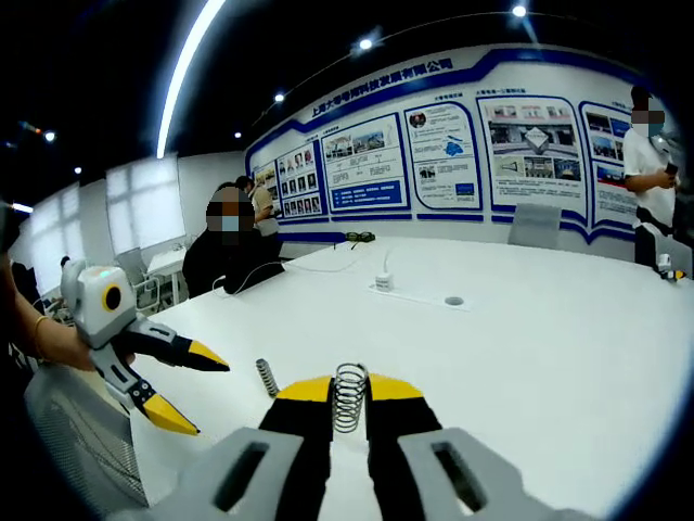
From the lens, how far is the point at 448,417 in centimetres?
19.1

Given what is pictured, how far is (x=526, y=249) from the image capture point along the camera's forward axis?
28.13 inches

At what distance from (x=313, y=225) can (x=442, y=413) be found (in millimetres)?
3377

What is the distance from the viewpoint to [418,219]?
2.275 m

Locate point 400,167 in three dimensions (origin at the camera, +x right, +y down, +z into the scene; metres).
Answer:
(0.519, -1.052, 2.184)

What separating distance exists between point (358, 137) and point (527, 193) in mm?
1919

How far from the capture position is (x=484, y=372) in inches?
9.40

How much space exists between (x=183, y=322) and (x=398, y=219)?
7.511ft

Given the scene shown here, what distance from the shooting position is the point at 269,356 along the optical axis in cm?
33.9

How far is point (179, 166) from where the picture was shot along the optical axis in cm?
324.8

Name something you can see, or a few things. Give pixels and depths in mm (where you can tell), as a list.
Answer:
- blue-framed wall posters (449, 141): 1743 mm
- thin coiled steel spring (347, 398)

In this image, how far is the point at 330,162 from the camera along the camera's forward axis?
2769 millimetres

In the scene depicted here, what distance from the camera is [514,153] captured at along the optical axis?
1.388 metres

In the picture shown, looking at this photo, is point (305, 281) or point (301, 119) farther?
point (301, 119)

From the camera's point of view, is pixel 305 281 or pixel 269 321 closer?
pixel 269 321

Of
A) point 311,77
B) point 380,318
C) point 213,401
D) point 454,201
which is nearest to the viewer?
point 213,401

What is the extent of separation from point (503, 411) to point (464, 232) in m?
2.093

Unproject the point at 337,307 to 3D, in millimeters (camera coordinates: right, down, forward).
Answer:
(-29, 85, 489)
